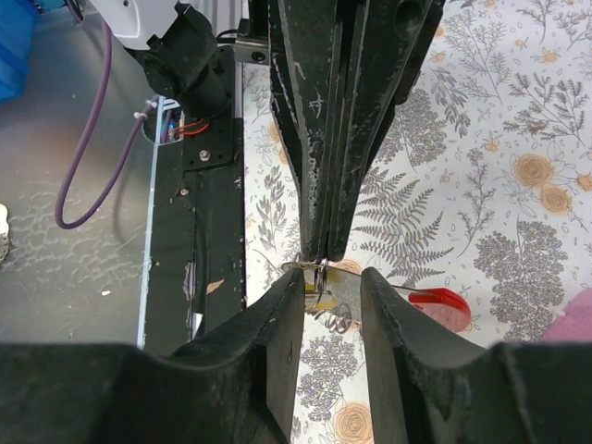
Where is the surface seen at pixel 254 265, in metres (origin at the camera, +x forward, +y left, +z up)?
(0.469, 0.046, -0.051)

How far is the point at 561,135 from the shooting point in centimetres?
42.1

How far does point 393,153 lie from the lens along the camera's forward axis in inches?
18.56

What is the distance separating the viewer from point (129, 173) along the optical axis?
0.571m

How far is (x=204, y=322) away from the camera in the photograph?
0.460 meters

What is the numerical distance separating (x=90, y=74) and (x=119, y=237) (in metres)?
0.304

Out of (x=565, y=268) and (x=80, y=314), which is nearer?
(x=565, y=268)

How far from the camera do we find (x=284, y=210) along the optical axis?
484mm

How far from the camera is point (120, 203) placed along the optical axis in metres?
0.555

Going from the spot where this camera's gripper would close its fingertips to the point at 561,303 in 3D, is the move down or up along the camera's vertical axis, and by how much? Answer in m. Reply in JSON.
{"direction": "down", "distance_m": 0.060}

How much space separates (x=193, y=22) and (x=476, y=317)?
43.0cm

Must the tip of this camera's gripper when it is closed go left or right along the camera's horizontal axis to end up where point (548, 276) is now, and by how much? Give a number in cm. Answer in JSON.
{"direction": "right", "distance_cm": 23.9}

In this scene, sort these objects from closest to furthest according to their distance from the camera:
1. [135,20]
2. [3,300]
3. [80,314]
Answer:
[135,20], [80,314], [3,300]

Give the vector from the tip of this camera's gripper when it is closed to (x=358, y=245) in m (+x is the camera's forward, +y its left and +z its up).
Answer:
(0.294, -0.057, -0.006)

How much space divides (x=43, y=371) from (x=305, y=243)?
0.105 meters

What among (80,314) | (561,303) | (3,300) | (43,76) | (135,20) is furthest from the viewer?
(43,76)

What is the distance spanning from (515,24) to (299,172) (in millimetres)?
493

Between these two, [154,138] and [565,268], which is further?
[154,138]

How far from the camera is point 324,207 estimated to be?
0.430 feet

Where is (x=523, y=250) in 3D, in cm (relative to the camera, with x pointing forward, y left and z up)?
(39.1, -23.5, -2.9)

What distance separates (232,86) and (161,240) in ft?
0.757

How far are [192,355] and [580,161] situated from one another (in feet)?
1.560

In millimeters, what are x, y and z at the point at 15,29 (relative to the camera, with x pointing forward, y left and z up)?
(701, 457, 316)

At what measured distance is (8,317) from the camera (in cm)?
53.8

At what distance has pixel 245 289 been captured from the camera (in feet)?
1.527

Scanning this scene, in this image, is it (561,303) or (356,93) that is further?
(561,303)

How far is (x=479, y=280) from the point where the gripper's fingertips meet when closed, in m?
0.303
